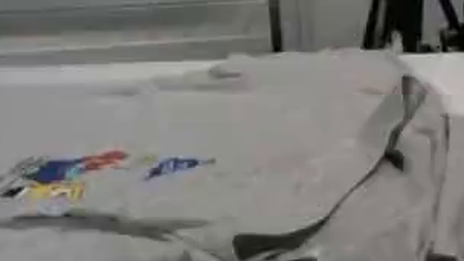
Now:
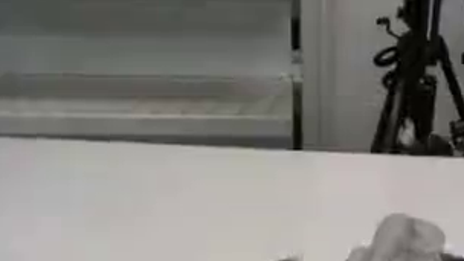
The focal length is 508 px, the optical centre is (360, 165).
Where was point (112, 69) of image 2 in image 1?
[69, 1]
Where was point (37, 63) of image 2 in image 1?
out of view
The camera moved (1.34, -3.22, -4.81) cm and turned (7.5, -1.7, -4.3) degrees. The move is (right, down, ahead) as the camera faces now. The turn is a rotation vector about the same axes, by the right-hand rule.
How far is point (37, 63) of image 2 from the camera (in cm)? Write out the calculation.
Same point in image 1: out of view, so can't triangulate
Depth by eye ≈ 133.0 cm
